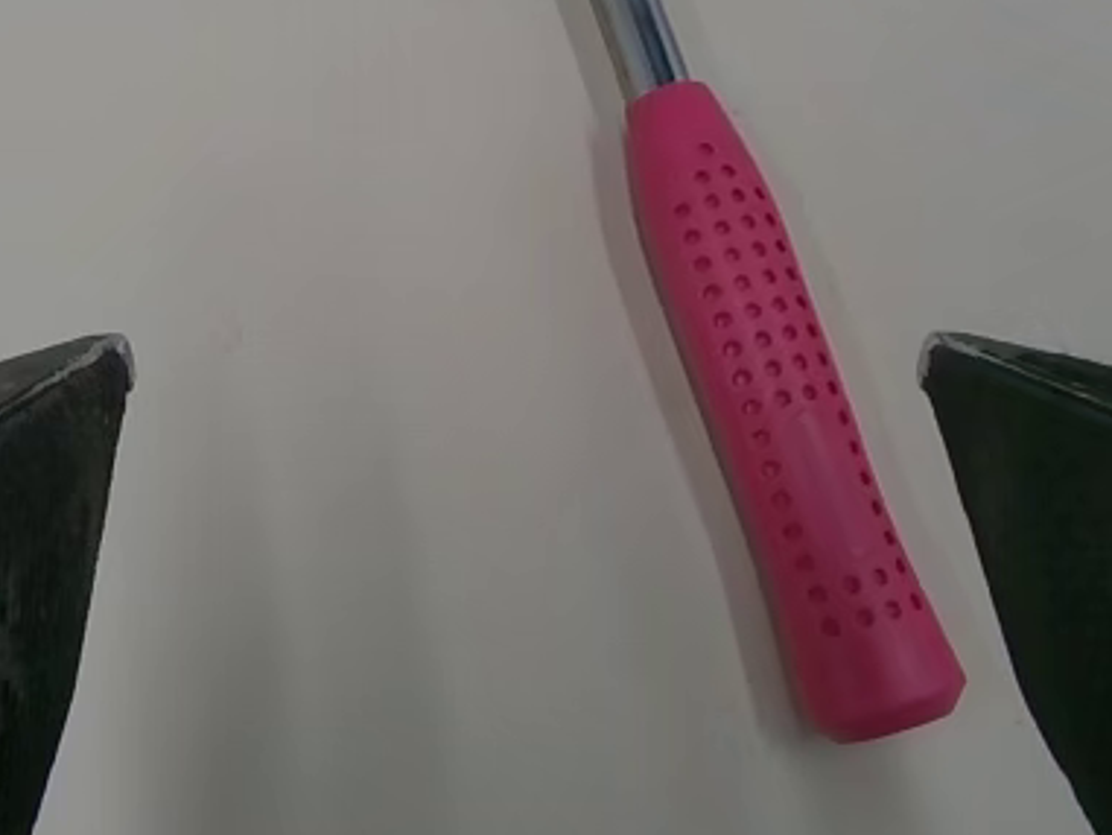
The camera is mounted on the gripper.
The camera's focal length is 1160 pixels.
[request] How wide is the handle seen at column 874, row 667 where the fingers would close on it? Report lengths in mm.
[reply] About 21 mm
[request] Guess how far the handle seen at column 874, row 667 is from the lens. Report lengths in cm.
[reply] About 16.0 cm
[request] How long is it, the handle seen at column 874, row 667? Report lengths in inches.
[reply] About 4.0 in
